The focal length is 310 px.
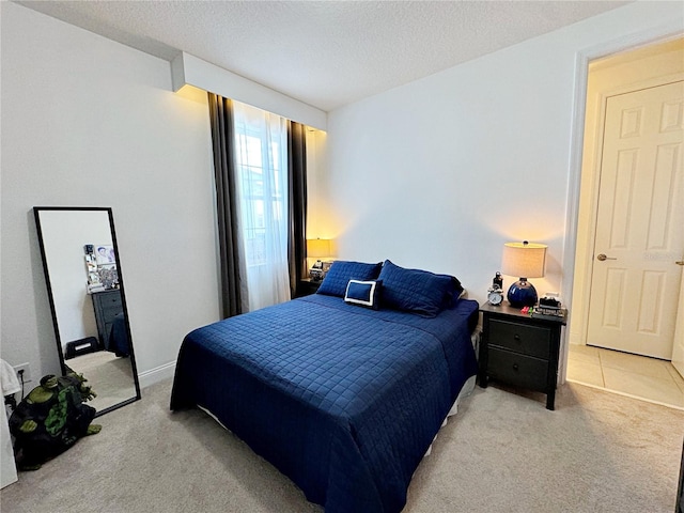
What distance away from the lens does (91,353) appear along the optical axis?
2.23 m

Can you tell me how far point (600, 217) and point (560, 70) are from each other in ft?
5.00

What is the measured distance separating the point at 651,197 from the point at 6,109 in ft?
16.1

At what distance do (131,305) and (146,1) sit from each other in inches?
82.4

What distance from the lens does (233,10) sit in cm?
194

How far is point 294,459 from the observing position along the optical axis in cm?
144

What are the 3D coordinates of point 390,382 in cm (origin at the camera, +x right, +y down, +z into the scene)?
(24, 62, 151)

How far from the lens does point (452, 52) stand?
8.20 ft

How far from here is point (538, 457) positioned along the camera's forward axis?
67.7 inches

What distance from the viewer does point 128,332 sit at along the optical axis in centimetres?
239

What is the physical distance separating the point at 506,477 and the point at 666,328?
2.42 metres

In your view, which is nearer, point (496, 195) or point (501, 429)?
point (501, 429)

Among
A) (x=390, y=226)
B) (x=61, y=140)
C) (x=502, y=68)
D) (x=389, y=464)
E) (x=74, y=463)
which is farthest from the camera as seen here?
(x=390, y=226)

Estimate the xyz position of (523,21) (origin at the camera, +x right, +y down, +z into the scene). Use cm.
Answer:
(126, -163, 214)

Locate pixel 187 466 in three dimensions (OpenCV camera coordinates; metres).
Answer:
(-0.86, 1.17, 1.71)

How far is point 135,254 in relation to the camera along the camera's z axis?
2.47 metres

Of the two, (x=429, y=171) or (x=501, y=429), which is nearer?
(x=501, y=429)

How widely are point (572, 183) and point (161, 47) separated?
10.7 feet

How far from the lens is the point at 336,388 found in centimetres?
142

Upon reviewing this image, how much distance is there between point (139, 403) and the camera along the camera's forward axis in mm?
2330

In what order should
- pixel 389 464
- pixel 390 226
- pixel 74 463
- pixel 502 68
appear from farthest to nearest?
pixel 390 226, pixel 502 68, pixel 74 463, pixel 389 464

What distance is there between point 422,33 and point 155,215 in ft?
8.23

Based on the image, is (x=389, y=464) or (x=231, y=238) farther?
(x=231, y=238)
